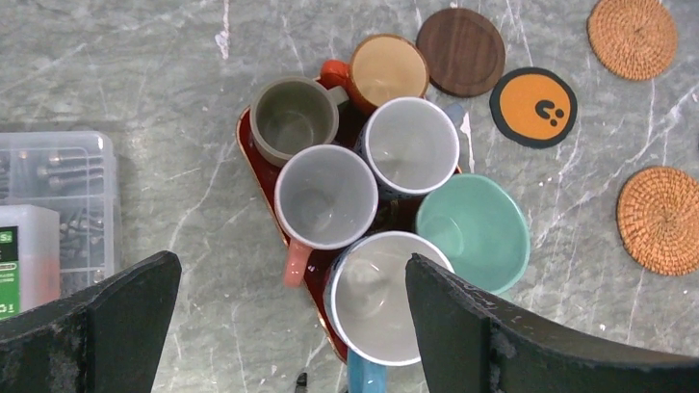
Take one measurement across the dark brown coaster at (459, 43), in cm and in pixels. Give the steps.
Real size: about 8.9 cm
Opposite edges: (445, 8), (480, 93)
Apparent size = sqrt((480 - 445)^2 + (93 - 8)^2) = 92 px
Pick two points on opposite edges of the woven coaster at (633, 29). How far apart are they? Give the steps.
Real size: about 9.8 cm
Opposite edges: (599, 1), (666, 67)
Apparent size = sqrt((666 - 599)^2 + (67 - 1)^2) = 94 px
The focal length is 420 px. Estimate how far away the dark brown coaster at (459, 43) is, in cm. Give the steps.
Depth = focal length * real size / apparent size = 420 * 8.9 / 92 = 40.6 cm
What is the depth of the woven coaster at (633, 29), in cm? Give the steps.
Depth = focal length * real size / apparent size = 420 * 9.8 / 94 = 43.8 cm
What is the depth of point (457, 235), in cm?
36.8
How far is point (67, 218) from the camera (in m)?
0.297
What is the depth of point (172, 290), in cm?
14.3
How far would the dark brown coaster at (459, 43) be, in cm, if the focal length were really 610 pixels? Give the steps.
Depth = focal length * real size / apparent size = 610 * 8.9 / 92 = 59.0 cm
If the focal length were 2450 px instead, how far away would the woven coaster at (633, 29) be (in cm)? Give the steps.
Depth = focal length * real size / apparent size = 2450 * 9.8 / 94 = 255.4 cm
